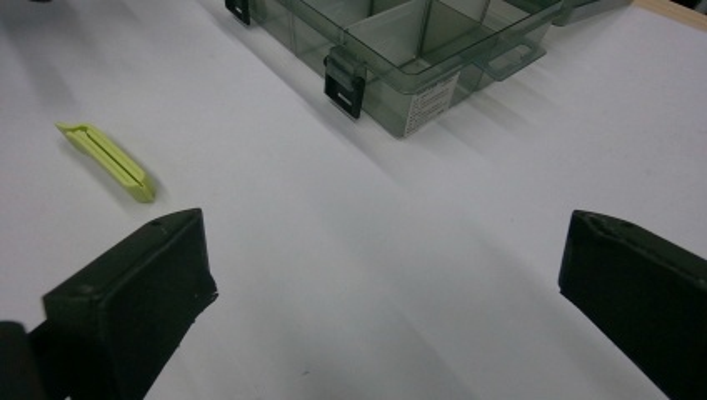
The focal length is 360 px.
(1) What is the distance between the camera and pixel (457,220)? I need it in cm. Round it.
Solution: Somewhere near 17 centimeters.
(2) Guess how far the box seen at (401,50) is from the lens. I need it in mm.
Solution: Somewhere near 219 millimeters.
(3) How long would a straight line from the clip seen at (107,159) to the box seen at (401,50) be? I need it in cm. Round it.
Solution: ~17 centimeters
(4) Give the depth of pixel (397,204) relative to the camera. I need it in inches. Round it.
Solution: Looks like 7 inches.
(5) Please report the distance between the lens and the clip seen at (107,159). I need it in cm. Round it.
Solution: Looks like 16 centimeters.
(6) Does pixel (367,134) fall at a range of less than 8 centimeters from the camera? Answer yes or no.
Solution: No.
